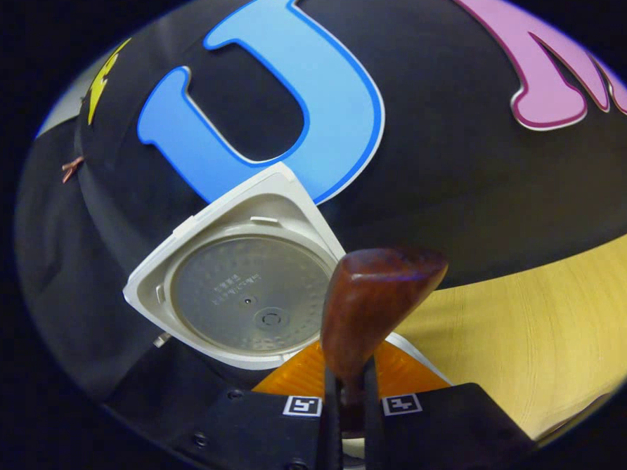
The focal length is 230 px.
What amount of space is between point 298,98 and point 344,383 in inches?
9.22

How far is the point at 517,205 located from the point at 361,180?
20.0 centimetres

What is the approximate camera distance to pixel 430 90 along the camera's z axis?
5.35 inches

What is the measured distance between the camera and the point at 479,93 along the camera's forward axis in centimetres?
11.9

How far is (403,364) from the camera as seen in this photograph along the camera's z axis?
88 millimetres

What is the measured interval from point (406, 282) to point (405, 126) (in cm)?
17.5

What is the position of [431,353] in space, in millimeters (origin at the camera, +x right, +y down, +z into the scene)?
(203, 242, 314)

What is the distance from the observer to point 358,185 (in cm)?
23.2

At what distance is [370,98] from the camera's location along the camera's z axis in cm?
15.7

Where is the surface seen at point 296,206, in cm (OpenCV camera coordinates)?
(-1.3, -2.6, 18.1)

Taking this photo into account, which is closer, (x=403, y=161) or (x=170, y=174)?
(x=403, y=161)

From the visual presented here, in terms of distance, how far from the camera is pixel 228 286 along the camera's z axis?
0.660 feet

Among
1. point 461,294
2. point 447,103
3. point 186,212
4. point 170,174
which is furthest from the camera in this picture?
point 461,294

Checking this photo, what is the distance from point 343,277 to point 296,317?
19.2 cm

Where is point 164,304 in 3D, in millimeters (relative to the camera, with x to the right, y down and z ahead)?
(-163, 82, 194)

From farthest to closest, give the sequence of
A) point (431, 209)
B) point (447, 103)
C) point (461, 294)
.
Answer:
point (461, 294)
point (431, 209)
point (447, 103)

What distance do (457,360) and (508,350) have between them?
0.092 meters

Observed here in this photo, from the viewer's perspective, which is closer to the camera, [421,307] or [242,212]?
[242,212]

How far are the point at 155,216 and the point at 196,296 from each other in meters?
0.219

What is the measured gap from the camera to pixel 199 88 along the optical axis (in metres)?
0.172

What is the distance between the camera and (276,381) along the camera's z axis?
0.081 m

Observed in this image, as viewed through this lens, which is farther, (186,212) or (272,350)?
(186,212)

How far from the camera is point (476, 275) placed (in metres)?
0.332
